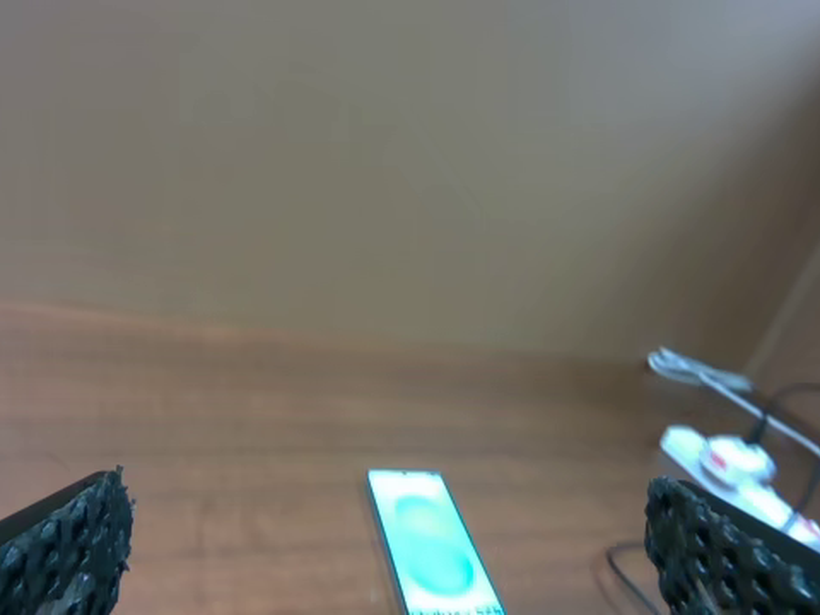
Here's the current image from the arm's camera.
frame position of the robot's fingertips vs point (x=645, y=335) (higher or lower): Lower
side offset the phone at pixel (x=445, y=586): Right 3.1 cm
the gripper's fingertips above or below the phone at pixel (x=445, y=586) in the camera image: Above
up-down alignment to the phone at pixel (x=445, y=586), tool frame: Down 25.9 cm
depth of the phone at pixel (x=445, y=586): 37.1 cm
